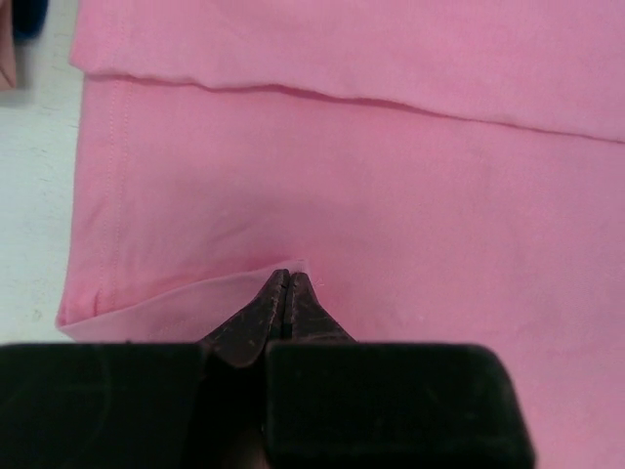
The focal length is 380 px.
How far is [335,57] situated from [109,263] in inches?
5.62

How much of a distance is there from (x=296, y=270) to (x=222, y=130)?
73 mm

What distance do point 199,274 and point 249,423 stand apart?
12.8cm

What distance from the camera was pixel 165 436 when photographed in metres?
0.032

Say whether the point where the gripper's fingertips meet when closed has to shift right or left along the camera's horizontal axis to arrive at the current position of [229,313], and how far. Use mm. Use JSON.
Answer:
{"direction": "left", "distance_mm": 30}

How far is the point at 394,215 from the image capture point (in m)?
0.173

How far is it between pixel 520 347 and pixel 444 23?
0.484ft

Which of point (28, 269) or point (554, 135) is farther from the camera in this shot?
point (28, 269)

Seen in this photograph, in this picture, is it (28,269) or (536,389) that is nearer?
(536,389)

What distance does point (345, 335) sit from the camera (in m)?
0.086

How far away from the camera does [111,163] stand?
0.182 meters

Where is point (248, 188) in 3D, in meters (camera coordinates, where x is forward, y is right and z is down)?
(0.178, -0.026, -0.023)

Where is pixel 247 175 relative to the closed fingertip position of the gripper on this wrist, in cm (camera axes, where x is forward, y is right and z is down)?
(2.8, -2.1, -4.6)

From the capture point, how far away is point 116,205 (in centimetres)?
18.2

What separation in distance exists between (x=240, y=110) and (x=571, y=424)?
0.205 m

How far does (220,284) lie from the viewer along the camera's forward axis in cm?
17.9

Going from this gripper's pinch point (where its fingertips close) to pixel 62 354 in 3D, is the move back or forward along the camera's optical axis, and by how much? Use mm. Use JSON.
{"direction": "back", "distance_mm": 115}

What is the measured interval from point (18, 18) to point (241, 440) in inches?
8.54

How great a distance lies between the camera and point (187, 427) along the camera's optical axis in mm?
36

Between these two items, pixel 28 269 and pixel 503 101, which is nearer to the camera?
pixel 503 101

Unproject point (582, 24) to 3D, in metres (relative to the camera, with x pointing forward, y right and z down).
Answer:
(0.163, 0.119, -0.092)

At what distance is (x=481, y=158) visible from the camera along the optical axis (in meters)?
0.169

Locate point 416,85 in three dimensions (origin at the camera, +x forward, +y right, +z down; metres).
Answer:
(0.169, 0.049, -0.068)

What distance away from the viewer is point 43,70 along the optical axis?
0.609ft

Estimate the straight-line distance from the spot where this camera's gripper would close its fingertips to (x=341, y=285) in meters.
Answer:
0.035
